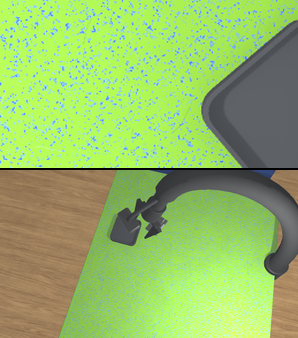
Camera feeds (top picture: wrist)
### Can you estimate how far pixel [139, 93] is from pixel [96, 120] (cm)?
~3.3 centimetres.

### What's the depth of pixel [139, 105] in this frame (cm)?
~30.2 centimetres.

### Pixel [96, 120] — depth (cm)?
~30.2 centimetres.

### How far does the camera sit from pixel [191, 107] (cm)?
~30.3 centimetres.

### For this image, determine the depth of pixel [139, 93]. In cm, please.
~30.1 centimetres.

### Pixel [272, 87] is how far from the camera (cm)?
~30.0 centimetres.

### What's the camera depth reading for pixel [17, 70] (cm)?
~29.7 centimetres.

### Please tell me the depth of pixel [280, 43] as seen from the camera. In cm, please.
~29.8 centimetres.

